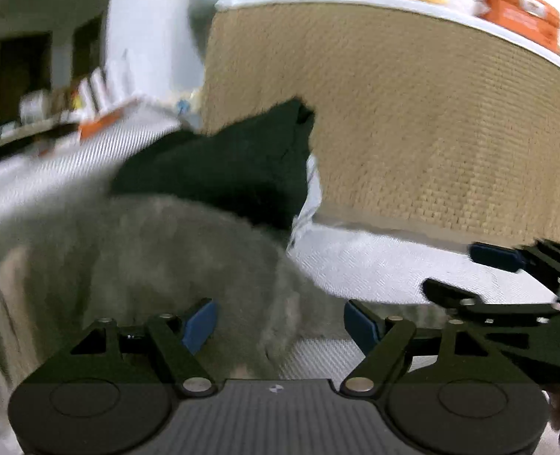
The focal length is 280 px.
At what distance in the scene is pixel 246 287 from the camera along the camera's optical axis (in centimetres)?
16.7

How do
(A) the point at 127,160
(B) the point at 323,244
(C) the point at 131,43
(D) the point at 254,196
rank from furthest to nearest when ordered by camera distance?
(C) the point at 131,43, (B) the point at 323,244, (A) the point at 127,160, (D) the point at 254,196

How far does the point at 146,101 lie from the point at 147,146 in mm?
241

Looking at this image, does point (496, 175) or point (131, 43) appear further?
point (131, 43)

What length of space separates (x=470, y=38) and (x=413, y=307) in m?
0.45

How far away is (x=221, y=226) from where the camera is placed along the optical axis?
18.2 centimetres

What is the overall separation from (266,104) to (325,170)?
0.16 meters

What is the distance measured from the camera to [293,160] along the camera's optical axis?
11.76 inches

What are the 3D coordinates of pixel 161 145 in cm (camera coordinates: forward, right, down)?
(34.3, -16.2, -11.3)

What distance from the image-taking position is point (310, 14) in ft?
1.23

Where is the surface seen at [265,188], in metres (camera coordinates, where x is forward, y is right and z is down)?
(0.261, -0.014, -0.037)

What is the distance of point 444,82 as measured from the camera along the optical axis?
354 mm

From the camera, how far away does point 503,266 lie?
165 mm

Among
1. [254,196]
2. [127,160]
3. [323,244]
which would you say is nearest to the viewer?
[254,196]

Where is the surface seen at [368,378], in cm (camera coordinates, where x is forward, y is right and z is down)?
(6.1, 2.3, 3.9)

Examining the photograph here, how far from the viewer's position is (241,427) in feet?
0.15

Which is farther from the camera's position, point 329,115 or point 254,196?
point 329,115

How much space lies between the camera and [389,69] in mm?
378

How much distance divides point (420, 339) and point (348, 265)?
27.9cm

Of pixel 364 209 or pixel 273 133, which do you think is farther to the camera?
pixel 364 209

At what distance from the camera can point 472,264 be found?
0.35 meters

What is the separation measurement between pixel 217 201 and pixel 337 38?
355mm

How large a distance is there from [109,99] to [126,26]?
202 mm
